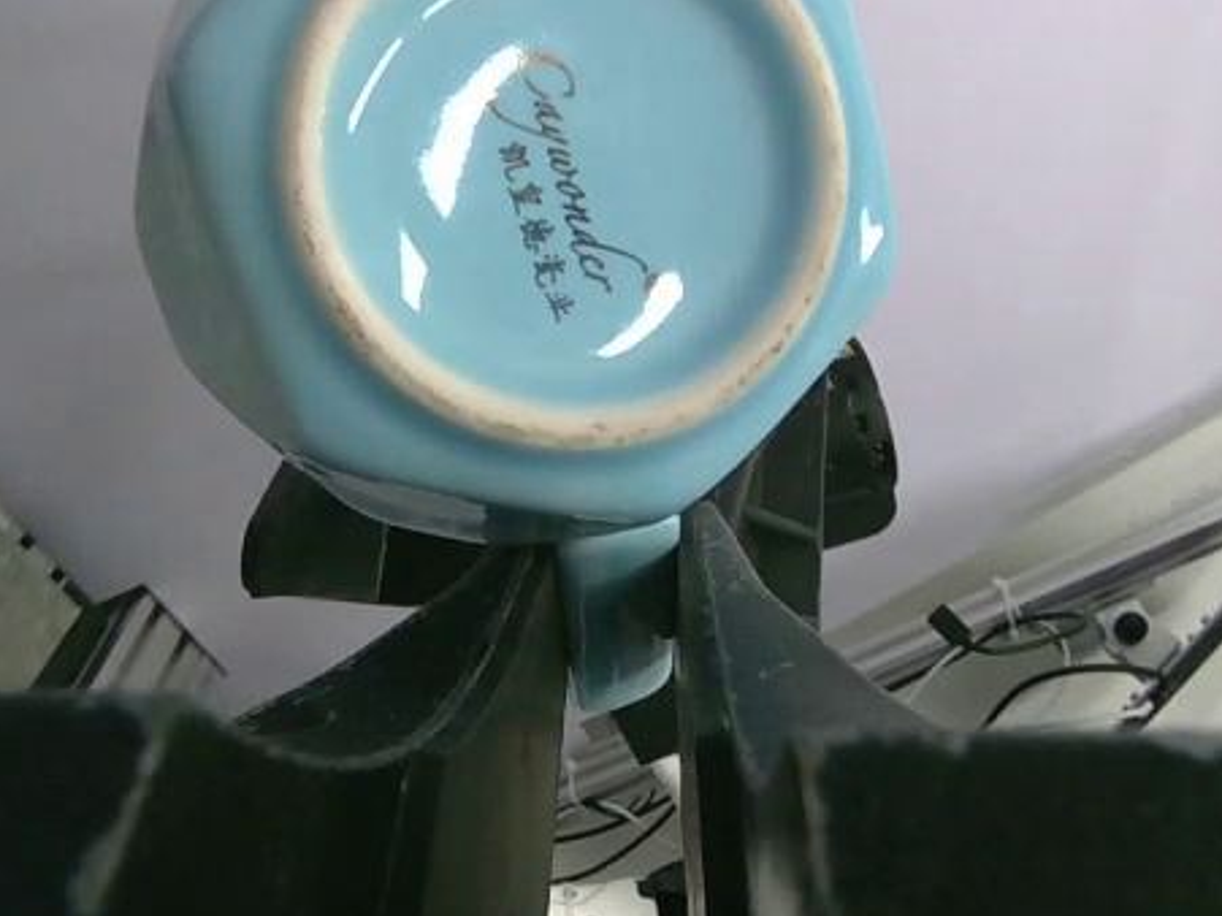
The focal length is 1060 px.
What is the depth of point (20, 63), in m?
0.58
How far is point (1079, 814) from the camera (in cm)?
3.2
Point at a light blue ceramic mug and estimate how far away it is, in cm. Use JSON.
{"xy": [513, 193], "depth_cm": 9.3}
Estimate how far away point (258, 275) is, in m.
0.09
